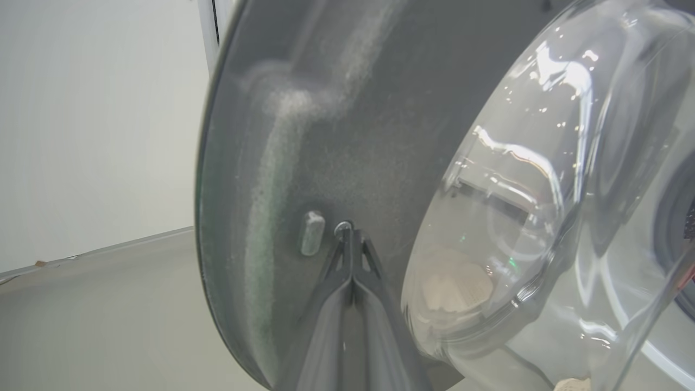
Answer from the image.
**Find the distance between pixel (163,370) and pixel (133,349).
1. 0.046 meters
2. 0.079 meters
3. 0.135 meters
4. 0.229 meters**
2

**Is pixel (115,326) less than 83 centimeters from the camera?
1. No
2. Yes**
2

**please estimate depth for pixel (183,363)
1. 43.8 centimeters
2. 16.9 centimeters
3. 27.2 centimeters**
1

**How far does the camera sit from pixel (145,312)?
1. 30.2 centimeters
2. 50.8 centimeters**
2

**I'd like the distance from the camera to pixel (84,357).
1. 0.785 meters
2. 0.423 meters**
2

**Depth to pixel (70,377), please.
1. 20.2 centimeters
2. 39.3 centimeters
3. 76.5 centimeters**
2

